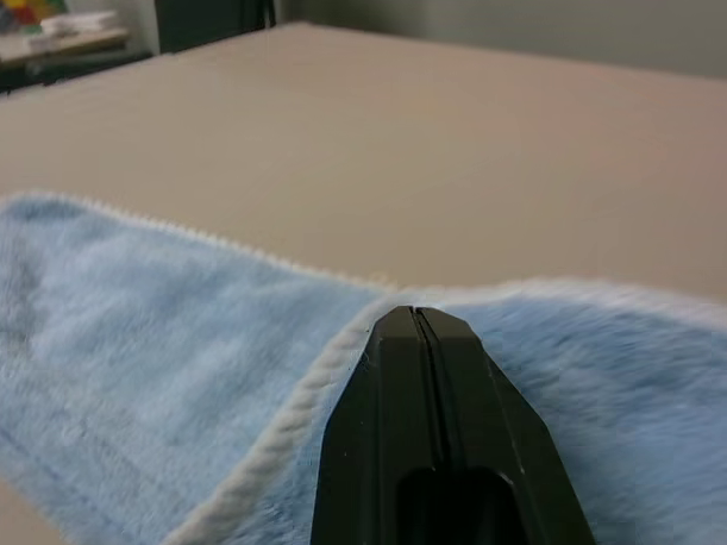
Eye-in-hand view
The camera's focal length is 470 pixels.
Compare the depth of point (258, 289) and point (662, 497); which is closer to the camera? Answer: point (662, 497)
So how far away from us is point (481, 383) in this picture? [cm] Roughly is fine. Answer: 7
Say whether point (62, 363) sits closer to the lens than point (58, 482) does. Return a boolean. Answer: False
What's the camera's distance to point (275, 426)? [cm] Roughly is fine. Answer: 9
